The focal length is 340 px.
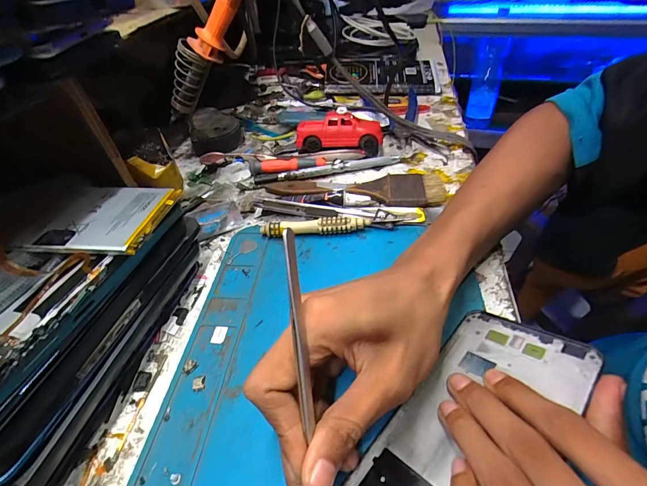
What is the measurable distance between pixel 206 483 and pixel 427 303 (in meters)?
0.14

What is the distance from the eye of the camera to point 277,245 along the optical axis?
0.943 feet

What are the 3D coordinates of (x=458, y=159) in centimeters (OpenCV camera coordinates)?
(14.6, -9.1, 35.8)

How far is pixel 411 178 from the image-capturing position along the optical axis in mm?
328

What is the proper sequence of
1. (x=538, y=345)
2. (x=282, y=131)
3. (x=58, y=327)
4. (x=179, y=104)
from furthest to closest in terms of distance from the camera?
1. (x=282, y=131)
2. (x=179, y=104)
3. (x=538, y=345)
4. (x=58, y=327)

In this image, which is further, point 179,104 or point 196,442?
point 179,104

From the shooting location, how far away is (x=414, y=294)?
0.18 meters

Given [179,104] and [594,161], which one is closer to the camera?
[594,161]

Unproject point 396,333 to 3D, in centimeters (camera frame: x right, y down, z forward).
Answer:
(3.6, 4.4, 16.5)

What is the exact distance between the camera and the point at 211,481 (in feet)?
0.57

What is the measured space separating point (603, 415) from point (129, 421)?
0.799ft

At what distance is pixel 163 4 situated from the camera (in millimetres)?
363

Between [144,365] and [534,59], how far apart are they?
1379mm

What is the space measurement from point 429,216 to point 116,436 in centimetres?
27.0

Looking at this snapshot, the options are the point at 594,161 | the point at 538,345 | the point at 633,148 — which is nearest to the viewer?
the point at 538,345

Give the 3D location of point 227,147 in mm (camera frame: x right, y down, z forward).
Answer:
(-118, -117, 409)

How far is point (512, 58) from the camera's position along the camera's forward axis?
1.05 metres

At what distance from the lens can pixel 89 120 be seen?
0.838 ft

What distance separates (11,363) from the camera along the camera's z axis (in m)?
0.14

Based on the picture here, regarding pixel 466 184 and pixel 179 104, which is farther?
pixel 179 104

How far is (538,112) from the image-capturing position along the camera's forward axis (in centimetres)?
28.4

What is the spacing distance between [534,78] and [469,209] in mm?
1196

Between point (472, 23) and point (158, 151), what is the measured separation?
3.014 feet
